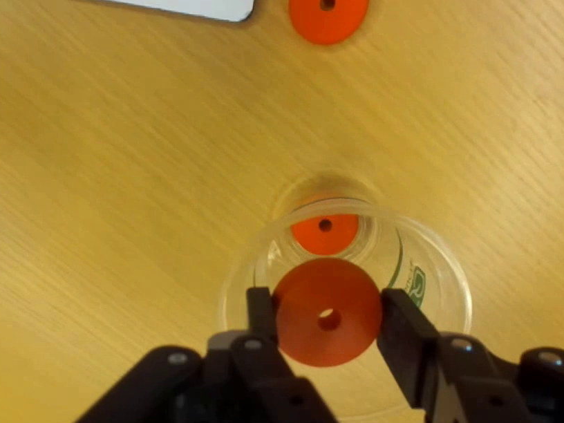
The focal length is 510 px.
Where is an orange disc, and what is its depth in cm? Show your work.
Pixel: (327, 298)
Opposite edges: (322, 258), (334, 365)
Size in the image = √((334 − 322)² + (365 − 258)²) = 108 px
Physical size ≈ 3.7 cm
Depth = focal length × physical size / size in the image = 510 × 3.7 / 108 = 17.5 cm
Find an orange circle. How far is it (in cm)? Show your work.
Pixel: (327, 19)
Opposite edges: (292, 22), (361, 22)
Size in the image = 361 − 292 = 69 px
Physical size ≈ 3.3 cm
Depth = focal length × physical size / size in the image = 510 × 3.3 / 69 = 24.4 cm
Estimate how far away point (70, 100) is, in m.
0.282
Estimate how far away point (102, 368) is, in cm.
35.0
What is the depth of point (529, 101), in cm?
25.6
